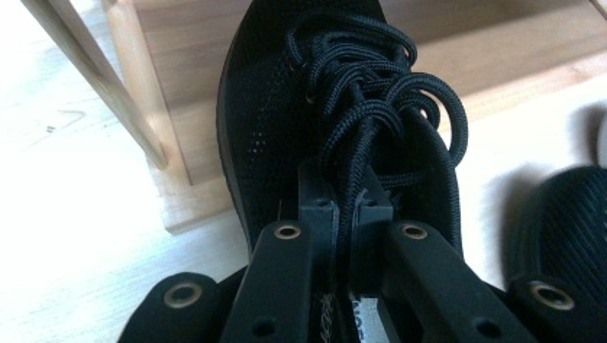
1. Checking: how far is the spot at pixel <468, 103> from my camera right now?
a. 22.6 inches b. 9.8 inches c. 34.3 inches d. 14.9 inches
b.
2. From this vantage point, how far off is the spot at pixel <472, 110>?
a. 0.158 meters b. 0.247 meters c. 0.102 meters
b.
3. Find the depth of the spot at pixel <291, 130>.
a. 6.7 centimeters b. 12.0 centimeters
b.
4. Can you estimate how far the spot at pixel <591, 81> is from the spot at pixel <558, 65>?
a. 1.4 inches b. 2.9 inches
a.
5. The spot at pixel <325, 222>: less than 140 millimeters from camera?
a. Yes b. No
a.
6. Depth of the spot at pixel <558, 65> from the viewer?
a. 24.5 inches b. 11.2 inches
b.
